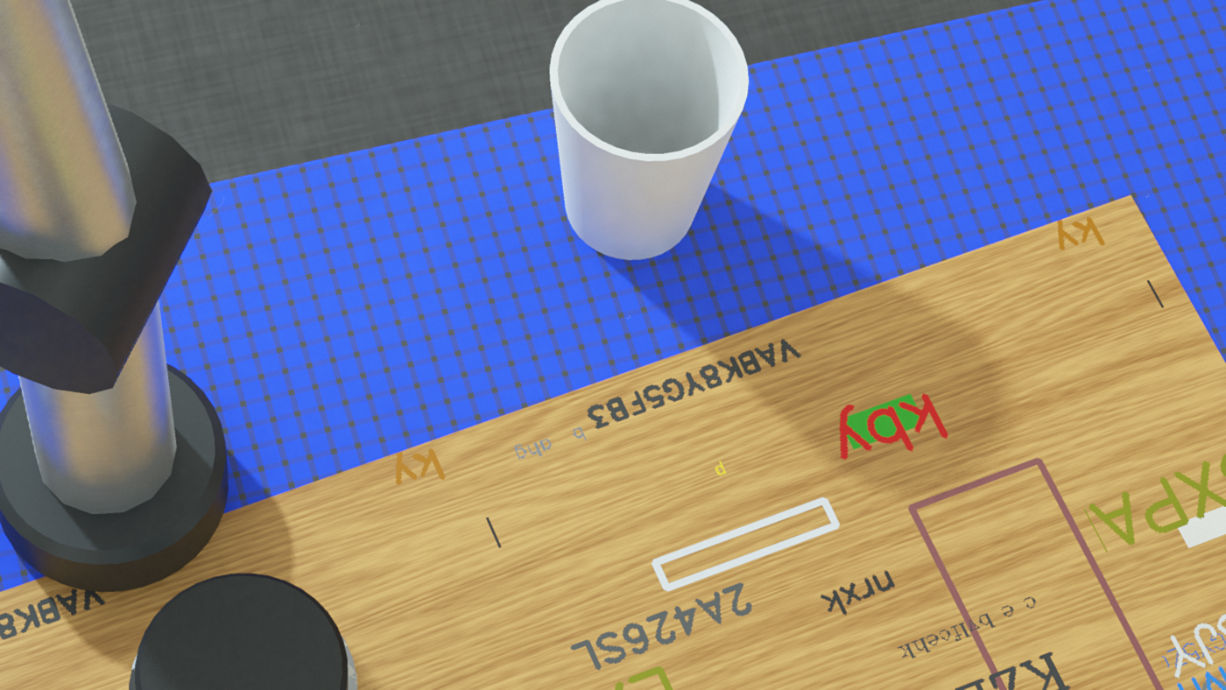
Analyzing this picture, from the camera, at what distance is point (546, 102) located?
2120 millimetres

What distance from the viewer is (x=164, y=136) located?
105.7 cm

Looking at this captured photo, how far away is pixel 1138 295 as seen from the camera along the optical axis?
51.82 inches

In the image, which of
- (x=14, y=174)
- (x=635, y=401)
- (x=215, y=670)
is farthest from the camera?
(x=635, y=401)

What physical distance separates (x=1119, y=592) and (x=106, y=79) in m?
1.04

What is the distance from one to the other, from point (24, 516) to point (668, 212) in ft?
0.92

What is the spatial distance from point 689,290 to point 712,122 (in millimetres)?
73

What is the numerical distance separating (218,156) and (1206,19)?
2.860 feet

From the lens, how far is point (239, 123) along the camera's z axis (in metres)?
2.10

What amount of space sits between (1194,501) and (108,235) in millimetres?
478

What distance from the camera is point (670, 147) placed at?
1319 mm

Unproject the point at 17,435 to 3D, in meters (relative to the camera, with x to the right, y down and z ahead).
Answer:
(-0.228, 0.035, 1.213)

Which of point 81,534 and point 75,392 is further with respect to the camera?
point 81,534

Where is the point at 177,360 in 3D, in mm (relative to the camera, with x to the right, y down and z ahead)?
(-175, 6, 1272)

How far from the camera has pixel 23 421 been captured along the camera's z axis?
1.22 meters

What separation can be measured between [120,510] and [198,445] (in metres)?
0.04

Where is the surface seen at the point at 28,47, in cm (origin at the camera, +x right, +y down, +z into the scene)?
(-17.3, -8.8, 93.7)

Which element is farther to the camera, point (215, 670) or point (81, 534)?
point (81, 534)

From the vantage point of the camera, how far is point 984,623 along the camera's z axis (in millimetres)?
1243

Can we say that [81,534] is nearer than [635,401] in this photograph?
Yes

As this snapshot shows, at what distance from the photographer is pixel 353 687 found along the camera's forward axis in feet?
3.64

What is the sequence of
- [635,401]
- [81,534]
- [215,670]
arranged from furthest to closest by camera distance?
1. [635,401]
2. [81,534]
3. [215,670]

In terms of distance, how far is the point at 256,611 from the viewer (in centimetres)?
110.1
